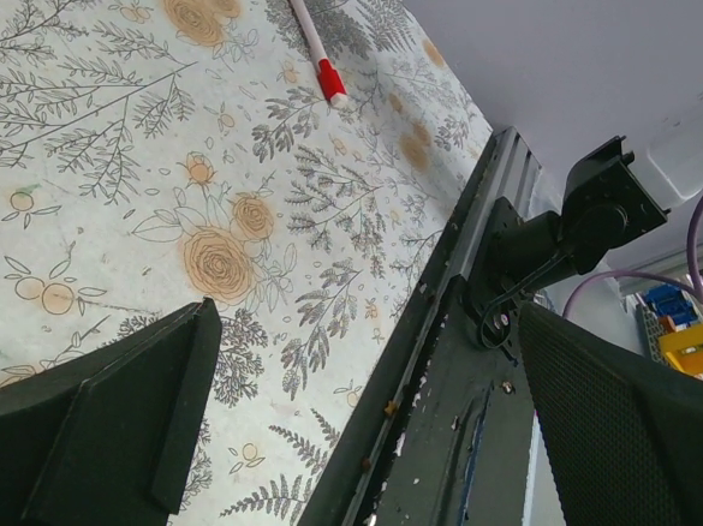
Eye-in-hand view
Q1. how far is the red marker @ (333, 88) away from the gripper tips
A1. about 28.8 centimeters

